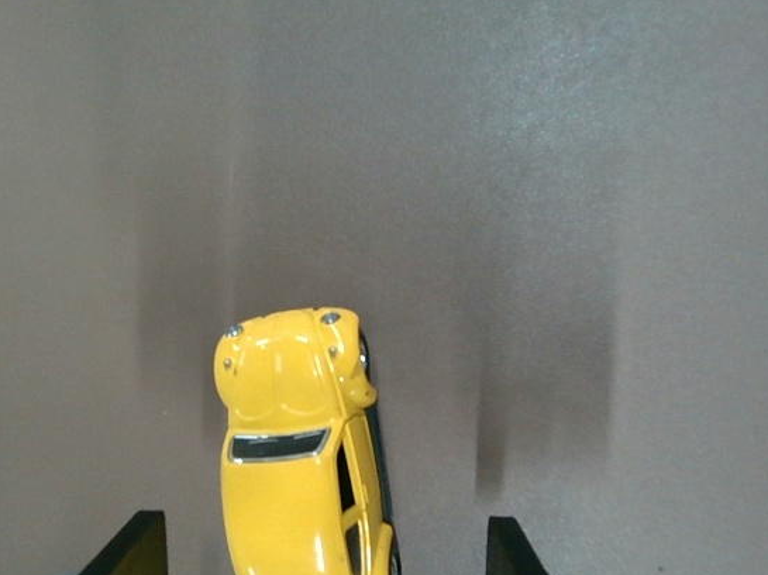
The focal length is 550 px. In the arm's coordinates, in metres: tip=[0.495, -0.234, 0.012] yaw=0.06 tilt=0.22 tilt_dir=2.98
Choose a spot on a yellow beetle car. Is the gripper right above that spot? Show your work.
Yellow beetle car: pixel (303, 489)
Spot straight below the gripper: (328, 546)
Error right in the picture ~ -0.002 m
Error up in the picture ~ 0.022 m
Picture right, in the arm's axes = (cos(yaw), sin(yaw)) = (cos(0.06), sin(0.06)) = (0.998, 0.060)
Picture up, in the arm's axes = (-sin(yaw), cos(yaw)) = (-0.060, 0.998)
Move = error right * picture right + error up * picture up = -0.002 * (0.998, 0.060) + 0.022 * (-0.060, 0.998) = (-0.003, 0.022) m
New position = tip + move = (0.495, -0.234) + (-0.003, 0.022) = (0.492, -0.212) m
Length of the move = sqrt((-0.003)**2 + 0.022**2) = 0.022 m
Lined up (within 0.02 m)? 0.022 >= 0.02, so no
